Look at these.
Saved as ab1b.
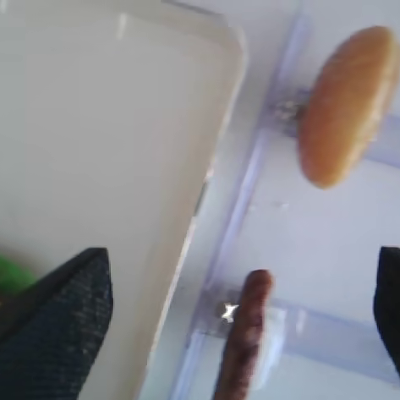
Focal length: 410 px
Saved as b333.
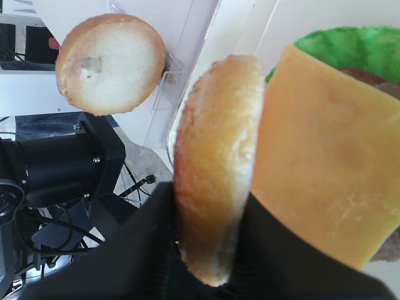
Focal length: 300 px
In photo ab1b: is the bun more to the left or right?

Right.

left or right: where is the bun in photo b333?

Left.

